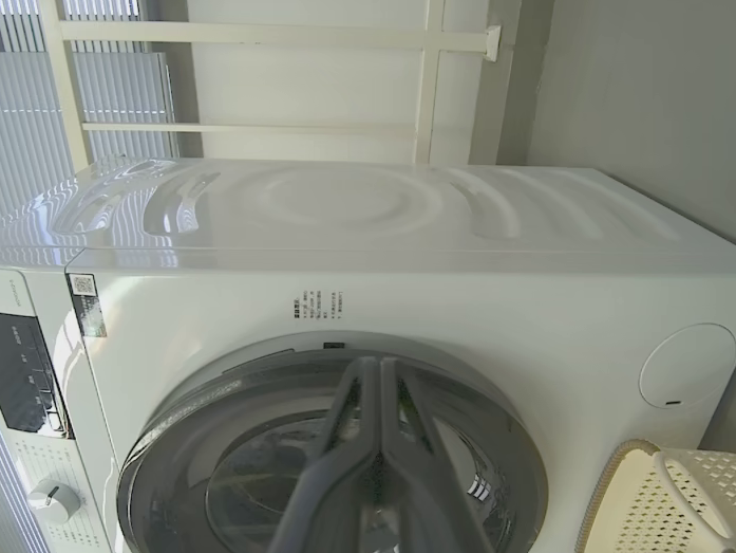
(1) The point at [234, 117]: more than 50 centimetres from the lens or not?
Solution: Yep.
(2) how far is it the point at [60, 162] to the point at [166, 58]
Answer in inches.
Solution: ~16.3 inches.
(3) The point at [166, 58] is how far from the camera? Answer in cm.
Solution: ~113.6 centimetres.
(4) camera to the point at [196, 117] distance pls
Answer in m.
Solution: ~1.180 metres.
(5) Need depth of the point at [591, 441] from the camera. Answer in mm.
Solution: ~571 millimetres.
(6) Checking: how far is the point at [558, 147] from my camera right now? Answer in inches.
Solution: ~38.7 inches.
